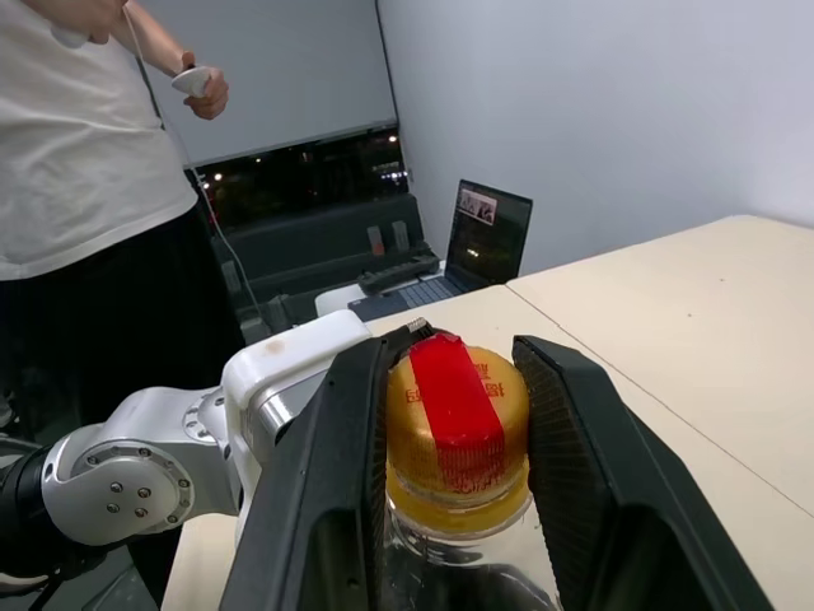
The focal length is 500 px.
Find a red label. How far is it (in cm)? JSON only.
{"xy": [464, 423], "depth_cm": 8.1}
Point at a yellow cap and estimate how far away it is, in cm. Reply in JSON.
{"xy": [455, 395], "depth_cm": 8.7}
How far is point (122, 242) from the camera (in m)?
0.78
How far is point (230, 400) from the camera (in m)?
0.14
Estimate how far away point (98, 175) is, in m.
0.75
